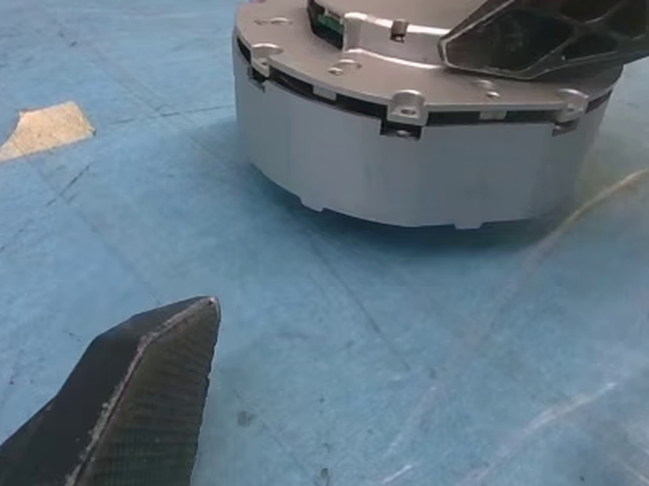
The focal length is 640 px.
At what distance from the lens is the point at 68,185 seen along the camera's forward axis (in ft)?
0.523

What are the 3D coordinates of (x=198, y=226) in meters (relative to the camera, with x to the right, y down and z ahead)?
(-0.029, -0.004, 0.148)

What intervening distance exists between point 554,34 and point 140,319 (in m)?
0.089

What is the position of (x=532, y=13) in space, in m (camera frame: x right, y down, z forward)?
(0.038, -0.042, 0.114)

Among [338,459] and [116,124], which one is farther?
[116,124]

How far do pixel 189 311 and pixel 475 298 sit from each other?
2.49 inches

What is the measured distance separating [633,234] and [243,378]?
0.104m

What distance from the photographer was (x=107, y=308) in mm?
125

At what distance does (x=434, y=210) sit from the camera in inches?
5.17

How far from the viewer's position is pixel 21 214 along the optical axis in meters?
0.149

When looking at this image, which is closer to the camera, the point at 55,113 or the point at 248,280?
the point at 248,280

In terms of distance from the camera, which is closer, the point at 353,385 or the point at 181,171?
the point at 353,385

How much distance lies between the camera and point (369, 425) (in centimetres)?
10.5

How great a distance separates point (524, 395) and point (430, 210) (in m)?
0.042

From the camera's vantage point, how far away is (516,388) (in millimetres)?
113

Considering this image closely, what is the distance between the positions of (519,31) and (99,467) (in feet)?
0.332

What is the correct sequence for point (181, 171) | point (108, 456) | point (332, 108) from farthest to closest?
point (181, 171), point (332, 108), point (108, 456)

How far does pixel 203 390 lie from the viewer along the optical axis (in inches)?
3.96

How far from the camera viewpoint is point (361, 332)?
12.3 centimetres

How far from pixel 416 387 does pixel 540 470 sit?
0.025 m

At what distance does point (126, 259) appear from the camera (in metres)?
0.137

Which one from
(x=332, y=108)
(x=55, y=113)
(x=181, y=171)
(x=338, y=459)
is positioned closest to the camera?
(x=338, y=459)

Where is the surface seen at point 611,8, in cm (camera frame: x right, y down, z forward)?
(5.2, -4.2, 11.2)
